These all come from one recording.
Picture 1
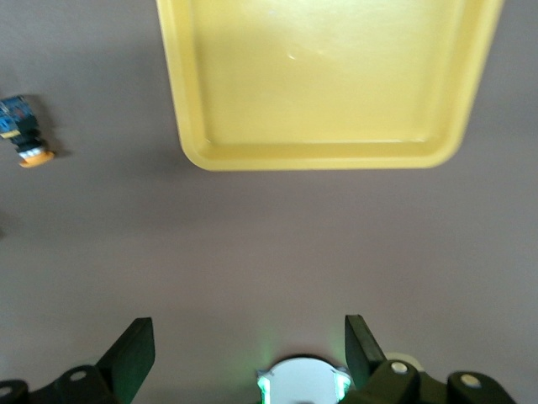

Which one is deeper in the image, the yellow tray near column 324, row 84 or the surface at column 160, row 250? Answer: the surface at column 160, row 250
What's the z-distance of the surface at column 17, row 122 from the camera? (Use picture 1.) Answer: 379 mm
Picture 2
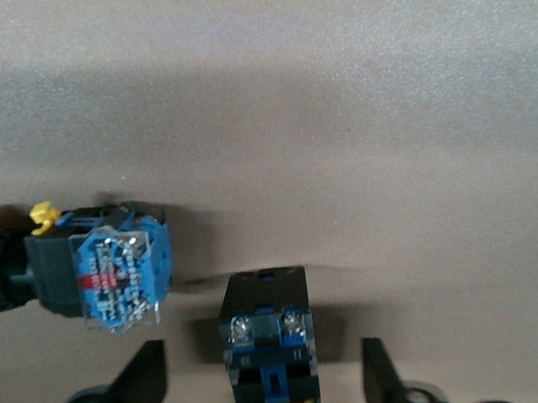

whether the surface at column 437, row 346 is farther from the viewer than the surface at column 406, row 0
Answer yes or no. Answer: yes
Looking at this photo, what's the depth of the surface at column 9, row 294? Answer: 130 mm
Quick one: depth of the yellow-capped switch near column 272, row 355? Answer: 126 mm
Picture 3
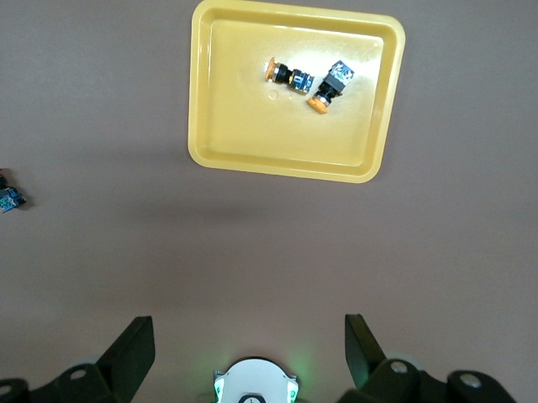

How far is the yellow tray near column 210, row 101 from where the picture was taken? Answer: 561 mm
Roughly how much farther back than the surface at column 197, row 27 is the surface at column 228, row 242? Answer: 130 mm
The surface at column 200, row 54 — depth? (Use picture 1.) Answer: 364 mm
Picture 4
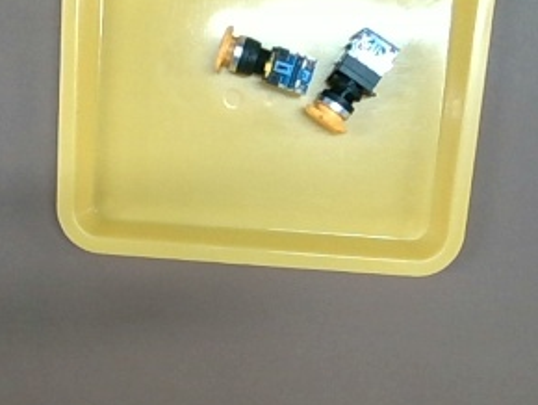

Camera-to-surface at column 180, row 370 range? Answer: 627 mm
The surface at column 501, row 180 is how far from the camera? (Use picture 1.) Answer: 433 mm
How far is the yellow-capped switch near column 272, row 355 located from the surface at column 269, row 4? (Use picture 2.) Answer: 113 mm
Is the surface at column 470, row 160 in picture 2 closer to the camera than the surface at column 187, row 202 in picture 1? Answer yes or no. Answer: yes
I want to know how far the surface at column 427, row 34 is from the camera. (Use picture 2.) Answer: 128 mm
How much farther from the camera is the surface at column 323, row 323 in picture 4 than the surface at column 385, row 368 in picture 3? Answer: 518 mm
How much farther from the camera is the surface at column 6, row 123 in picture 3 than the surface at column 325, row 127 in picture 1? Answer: 180 mm
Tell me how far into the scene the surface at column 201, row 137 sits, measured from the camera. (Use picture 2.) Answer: 141 mm
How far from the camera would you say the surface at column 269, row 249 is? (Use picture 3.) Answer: 635 mm
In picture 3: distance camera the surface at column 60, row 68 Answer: 554 mm
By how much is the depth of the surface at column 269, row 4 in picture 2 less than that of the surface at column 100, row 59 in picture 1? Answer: 240 mm
